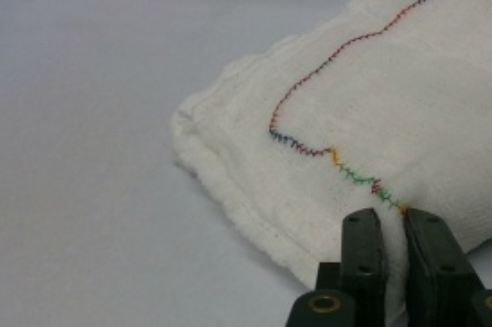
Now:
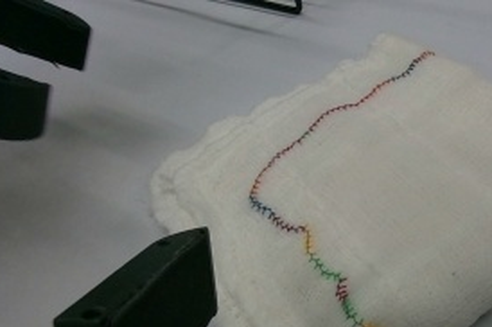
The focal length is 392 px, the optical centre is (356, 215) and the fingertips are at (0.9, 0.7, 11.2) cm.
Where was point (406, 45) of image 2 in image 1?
out of view
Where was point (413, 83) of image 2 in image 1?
[442, 3]
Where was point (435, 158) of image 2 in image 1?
[476, 75]
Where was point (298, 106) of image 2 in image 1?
[318, 38]
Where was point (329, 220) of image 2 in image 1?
[356, 138]
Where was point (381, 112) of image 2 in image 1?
[408, 36]
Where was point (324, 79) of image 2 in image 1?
[344, 10]
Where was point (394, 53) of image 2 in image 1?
out of view
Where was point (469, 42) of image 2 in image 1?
out of view
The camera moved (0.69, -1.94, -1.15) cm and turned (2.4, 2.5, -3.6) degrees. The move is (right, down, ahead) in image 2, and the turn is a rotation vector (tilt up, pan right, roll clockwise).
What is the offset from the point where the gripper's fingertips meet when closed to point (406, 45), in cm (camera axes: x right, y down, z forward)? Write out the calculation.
In image 1: out of view, so can't triangulate
Estimated depth ~ 18.4 cm
Right of the camera = (x - centre x) * depth / focal length = (406 - 356) * 18.4 / 392 = 2.3 cm
Down from the camera = (y - centre y) * depth / focal length = (45 - 215) * 18.4 / 392 = -8.0 cm
Offset = (right, down, depth) - fingertips = (2.3, -8.0, 18.4) - (0.9, 0.7, 11.2) = (1.4, -8.7, 7.2) cm
Is that point where the fingertips would close? no
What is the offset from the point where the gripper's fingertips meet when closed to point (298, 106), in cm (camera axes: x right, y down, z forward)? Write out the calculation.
In image 1: (318, 38)
Lens distortion: small
Corrected for the turn = (318, 38) rotated by (-2.4, -2.5, 3.6) degrees = (312, 54)
Shift in y = 54 - 106 = -52 px
Pixels from centre = 54 - 215 = -161 px
Depth = (focal length * move down - pixels from centre * move ahead) / shift = (392 * (-1.94) - (-161) * (-1.15)) / (-52) = (-760.48 - 185.15) / (-52) = -945.63 / (-52) = 18.2 cm
Right of the camera = (x - centre x) * depth / focal length = (298 - 356) * 18.2 / 392 = -2.7 cm
Down from the camera = (y - centre y) * depth / focal length = (106 - 215) * 18.2 / 392 = -5.1 cm
Offset = (right, down, depth) - fingertips = (-2.7, -5.1, 18.2) - (0.9, 0.7, 11.2) = (-3.6, -5.8, 7.0) cm
Is that point where the fingertips would close? no
